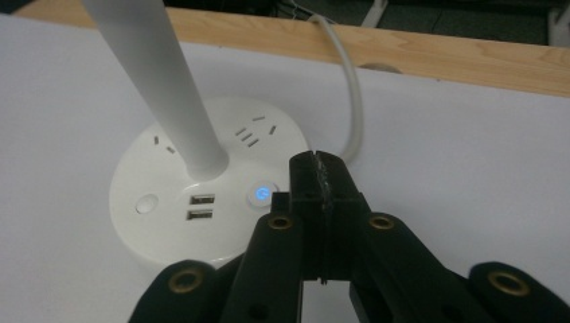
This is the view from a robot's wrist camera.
(1) What is the distance between the camera and the point at (285,65), in centimeters?
Solution: 26.2 cm
(2) Estimate the extra distance from the camera to the point at (226,81) compared with the lit blue button @ (261,194). I need it in centimeters.
Solution: 10.8 cm
(3) I need to know if the point at (503,137) is closer than 9.8 cm to the camera. Return a boolean.
Solution: false
(4) Report the depth value at the point at (55,93). I need it in centimeters.
Solution: 27.3 cm
(5) Could you estimate how far the point at (49,296) is from the camera, in centimeters?
Solution: 16.0 cm
